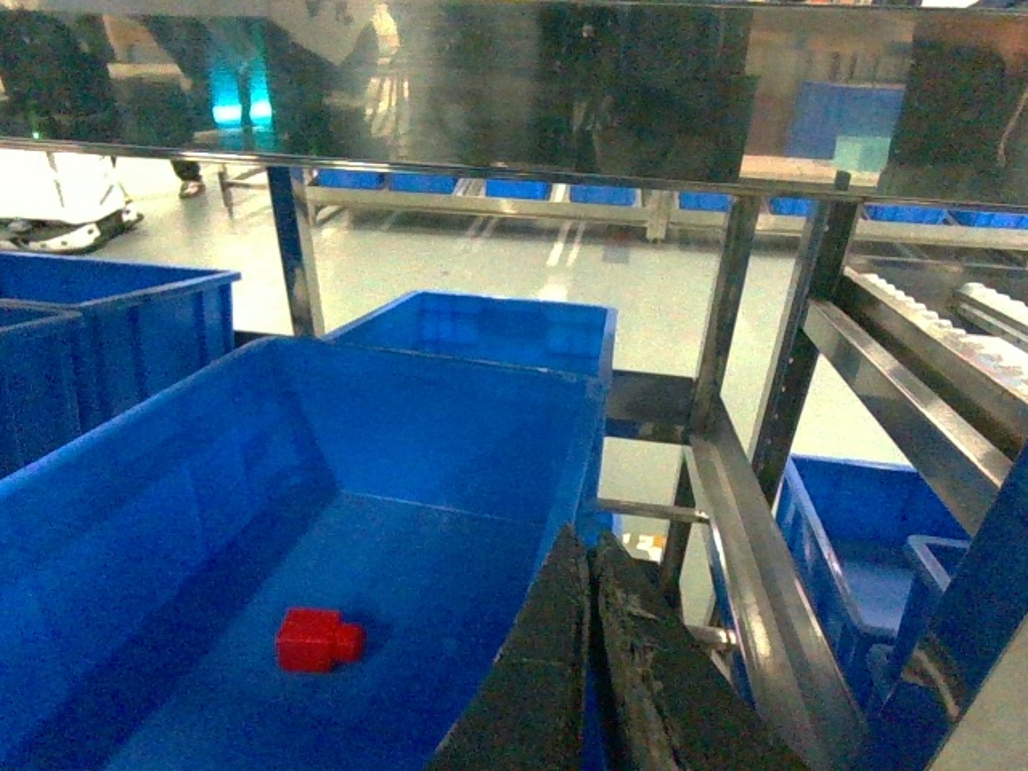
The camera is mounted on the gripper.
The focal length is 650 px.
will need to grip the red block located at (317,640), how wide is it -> 6 centimeters
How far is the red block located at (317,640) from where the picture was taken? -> 45 centimeters
